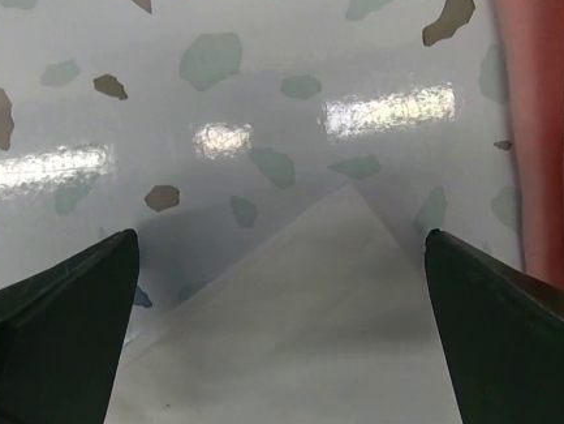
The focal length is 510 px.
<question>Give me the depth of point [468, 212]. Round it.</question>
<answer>About 16 centimeters from the camera.</answer>
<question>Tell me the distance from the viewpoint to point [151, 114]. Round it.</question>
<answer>Maybe 15 centimeters.</answer>
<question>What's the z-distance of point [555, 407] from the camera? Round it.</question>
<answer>The depth is 8 centimeters.</answer>
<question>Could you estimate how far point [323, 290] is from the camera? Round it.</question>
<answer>Roughly 16 centimeters from the viewpoint.</answer>
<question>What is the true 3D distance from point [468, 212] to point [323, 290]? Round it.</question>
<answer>It comes to 5 centimeters.</answer>
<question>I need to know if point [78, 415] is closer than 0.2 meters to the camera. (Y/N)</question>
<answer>Y</answer>
